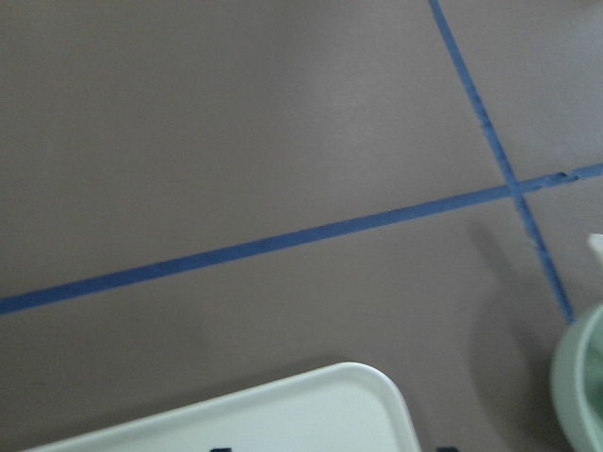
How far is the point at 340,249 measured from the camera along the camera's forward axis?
1.022 feet

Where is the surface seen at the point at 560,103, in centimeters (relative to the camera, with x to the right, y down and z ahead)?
(22.0, -10.7, 37.3)

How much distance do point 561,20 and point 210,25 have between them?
12.38 inches

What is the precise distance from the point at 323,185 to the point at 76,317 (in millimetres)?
186

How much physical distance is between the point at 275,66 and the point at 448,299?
219mm

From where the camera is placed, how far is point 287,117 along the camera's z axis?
1.091ft

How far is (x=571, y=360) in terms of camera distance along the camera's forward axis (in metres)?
0.261

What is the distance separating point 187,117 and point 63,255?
5.03 inches

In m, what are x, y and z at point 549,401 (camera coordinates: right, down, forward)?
(0.172, 0.120, 0.303)

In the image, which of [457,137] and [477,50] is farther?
[477,50]

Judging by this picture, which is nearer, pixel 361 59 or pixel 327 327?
pixel 327 327

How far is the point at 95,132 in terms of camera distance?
30.9cm

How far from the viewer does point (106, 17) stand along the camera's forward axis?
333 mm

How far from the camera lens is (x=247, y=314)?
0.291 m

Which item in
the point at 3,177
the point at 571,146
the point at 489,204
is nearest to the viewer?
the point at 3,177

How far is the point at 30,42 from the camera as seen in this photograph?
1.046 feet

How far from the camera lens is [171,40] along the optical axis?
33.5 cm

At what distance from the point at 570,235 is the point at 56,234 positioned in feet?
1.228

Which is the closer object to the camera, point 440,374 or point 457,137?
point 440,374

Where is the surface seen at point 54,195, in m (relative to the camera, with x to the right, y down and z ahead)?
(-0.166, -0.022, 0.294)

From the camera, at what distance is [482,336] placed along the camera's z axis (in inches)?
12.16

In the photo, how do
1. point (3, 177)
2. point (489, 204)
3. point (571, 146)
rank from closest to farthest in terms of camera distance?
1. point (3, 177)
2. point (489, 204)
3. point (571, 146)
